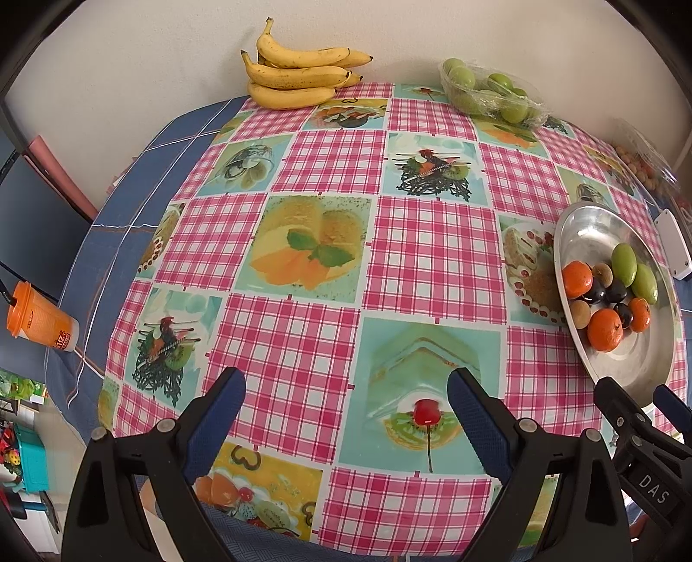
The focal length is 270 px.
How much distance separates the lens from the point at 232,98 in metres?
0.446

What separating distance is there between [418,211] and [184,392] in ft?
0.924

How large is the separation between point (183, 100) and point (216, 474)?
0.758 m

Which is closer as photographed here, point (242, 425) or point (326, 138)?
point (242, 425)

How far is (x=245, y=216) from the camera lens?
0.890 feet

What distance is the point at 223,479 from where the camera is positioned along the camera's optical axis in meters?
0.165

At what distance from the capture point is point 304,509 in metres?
0.152

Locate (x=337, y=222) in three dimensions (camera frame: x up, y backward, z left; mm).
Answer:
(72, -250, 7)

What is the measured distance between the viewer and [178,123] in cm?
45.2

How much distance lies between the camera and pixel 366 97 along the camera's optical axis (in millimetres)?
358

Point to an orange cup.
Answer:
(39, 320)

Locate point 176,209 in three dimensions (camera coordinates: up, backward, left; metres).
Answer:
(0.122, -0.299, 0.233)

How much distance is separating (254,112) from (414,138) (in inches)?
12.28

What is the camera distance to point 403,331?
0.201m

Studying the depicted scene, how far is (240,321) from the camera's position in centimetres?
22.2

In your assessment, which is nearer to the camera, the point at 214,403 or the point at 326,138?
the point at 214,403

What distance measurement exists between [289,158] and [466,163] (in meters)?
0.220

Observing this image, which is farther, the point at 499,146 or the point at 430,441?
the point at 499,146
